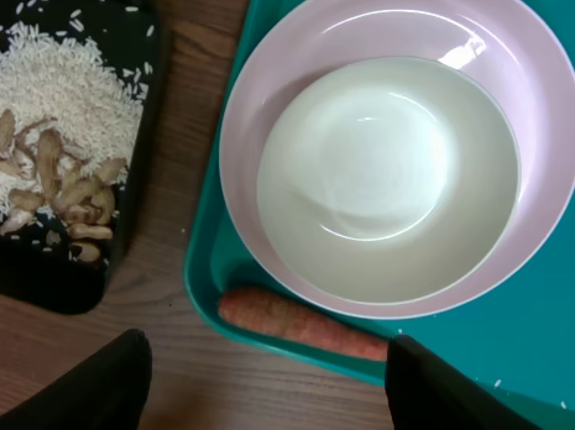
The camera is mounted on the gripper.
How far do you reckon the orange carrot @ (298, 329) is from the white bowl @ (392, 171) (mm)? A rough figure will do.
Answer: roughly 109 millimeters
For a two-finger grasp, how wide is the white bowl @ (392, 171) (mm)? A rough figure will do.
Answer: roughly 122 millimeters
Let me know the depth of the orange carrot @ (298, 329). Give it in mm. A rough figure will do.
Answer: roughly 243 millimeters
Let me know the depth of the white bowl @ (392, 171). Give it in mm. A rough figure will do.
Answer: roughly 226 millimeters
